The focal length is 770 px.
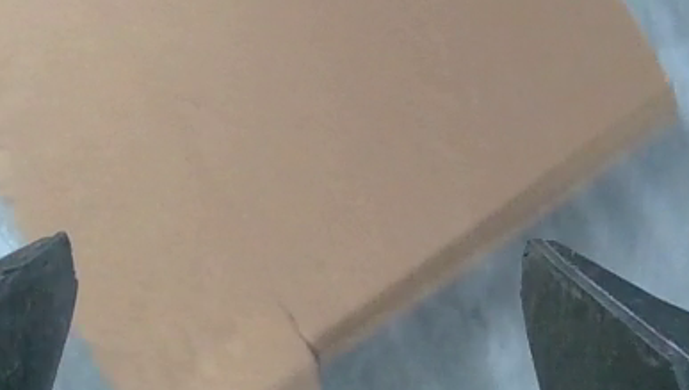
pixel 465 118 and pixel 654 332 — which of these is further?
pixel 465 118

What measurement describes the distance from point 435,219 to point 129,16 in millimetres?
136

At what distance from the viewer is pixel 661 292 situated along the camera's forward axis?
0.36m

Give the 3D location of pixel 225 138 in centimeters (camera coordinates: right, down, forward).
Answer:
(-4.4, -2.1, 28.0)

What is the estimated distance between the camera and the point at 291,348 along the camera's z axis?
272 mm

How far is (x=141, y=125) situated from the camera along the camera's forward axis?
27.8cm

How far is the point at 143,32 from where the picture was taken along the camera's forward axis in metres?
0.28

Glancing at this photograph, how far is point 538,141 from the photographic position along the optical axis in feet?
0.96

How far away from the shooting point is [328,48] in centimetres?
29.0

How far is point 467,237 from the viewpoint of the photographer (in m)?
0.28

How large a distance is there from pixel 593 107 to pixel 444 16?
0.07 metres

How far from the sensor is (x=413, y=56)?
0.29 m

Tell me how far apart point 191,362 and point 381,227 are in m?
0.08

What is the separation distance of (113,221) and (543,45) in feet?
0.57

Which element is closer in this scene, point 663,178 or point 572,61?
point 572,61

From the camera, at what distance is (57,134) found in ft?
0.90

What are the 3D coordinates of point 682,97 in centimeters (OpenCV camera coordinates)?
(16.4, -4.8, 37.7)

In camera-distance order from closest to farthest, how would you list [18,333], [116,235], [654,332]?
[654,332] → [18,333] → [116,235]

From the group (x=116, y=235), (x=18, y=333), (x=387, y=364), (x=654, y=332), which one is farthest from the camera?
(x=387, y=364)

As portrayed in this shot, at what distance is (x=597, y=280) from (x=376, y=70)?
0.608ft

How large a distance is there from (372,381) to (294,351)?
0.275ft

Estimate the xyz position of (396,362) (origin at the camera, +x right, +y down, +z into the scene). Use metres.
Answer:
(0.023, 0.074, 0.347)

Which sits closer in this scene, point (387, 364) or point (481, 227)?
point (481, 227)
